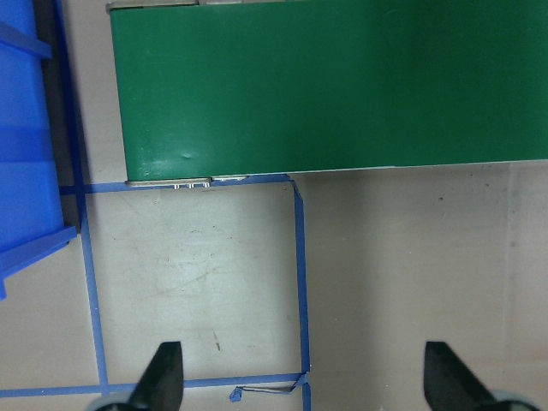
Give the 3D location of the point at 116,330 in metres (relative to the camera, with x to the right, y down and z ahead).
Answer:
(-0.187, 0.144, 0.463)

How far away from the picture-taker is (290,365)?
474 millimetres

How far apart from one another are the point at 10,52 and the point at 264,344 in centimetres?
39.4

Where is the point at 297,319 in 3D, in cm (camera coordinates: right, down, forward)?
(2.5, 13.2, 46.6)

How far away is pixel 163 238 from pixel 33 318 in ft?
0.589

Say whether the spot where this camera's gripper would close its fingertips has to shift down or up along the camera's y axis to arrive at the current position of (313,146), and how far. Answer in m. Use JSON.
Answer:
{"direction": "up", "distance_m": 0.113}

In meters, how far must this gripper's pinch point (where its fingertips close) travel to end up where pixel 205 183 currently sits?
0.242

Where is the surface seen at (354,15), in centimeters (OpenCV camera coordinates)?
(7.0, -17.0, 35.2)

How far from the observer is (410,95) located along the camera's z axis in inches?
14.33

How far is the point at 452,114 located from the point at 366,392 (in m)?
0.336

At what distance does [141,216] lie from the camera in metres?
0.443

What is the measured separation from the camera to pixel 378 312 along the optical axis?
1.535 ft

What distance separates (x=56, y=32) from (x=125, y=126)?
5.95 inches

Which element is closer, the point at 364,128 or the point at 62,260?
the point at 364,128

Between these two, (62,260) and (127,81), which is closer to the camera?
(127,81)

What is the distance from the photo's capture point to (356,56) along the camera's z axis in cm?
35.8

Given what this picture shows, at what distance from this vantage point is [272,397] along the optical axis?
479 mm

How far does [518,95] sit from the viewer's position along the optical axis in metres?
0.367

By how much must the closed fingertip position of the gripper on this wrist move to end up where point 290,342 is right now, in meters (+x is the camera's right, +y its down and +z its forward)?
(0.005, 0.103, 0.310)

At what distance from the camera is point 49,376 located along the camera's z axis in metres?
0.468

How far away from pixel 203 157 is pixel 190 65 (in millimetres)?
82

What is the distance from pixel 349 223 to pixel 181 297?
21.1 cm

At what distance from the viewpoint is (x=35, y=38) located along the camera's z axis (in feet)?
1.304

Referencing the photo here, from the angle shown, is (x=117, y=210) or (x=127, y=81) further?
(x=117, y=210)

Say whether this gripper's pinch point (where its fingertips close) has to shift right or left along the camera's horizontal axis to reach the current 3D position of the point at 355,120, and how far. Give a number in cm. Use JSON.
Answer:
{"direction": "right", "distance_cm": 6.1}
